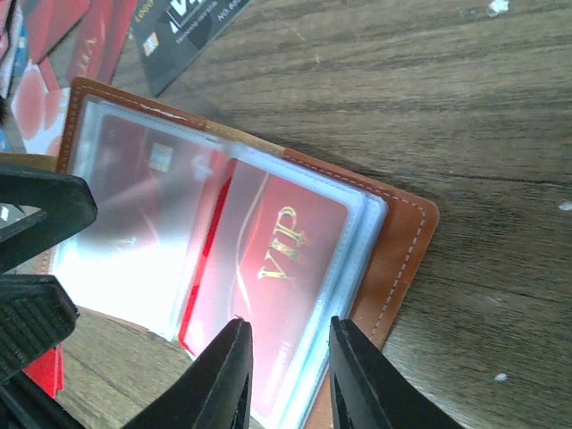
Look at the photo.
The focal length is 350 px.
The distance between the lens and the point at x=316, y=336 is 11.9 centimeters.
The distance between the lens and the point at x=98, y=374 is 21.9 centimeters.
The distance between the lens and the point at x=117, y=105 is 14.3 centimeters.
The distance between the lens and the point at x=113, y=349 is 20.9 centimeters.
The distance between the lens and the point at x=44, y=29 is 25.3 centimeters.
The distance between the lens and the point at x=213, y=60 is 15.9 centimeters.
